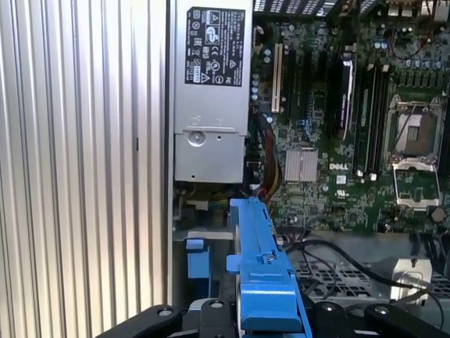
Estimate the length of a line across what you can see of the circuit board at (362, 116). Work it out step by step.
Physical size ~ 28.6 cm
Edges: (357, 230), (367, 20)
Size in pixels = sqrt((367 - 357)**2 + (230 - 20)**2) = 210 px
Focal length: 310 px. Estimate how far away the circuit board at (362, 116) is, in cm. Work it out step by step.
Depth = focal length * physical size / size in pixels = 310 * 28.6 / 210 = 42.2 cm
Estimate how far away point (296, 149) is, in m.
0.43
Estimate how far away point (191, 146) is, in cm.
28.2
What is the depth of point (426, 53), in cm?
40.9
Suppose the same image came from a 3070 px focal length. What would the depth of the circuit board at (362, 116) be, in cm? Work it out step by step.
Depth = focal length * physical size / size in pixels = 3070 * 28.6 / 210 = 418.1 cm
